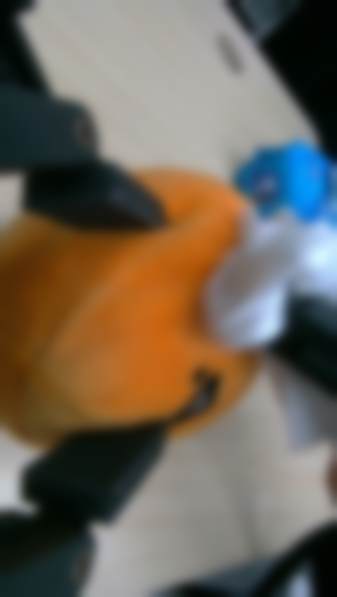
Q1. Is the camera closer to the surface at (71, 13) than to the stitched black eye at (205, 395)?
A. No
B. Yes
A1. A

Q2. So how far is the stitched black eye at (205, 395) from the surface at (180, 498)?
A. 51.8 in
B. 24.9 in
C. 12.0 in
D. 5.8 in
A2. D

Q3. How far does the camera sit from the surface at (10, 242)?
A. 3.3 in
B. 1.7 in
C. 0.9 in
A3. A

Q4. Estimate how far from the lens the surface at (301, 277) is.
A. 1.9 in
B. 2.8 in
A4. B

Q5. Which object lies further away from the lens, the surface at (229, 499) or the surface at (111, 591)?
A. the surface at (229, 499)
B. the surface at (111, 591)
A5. A

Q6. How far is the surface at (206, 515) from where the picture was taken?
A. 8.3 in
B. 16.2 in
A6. A

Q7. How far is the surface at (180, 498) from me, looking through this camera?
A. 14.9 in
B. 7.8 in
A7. B

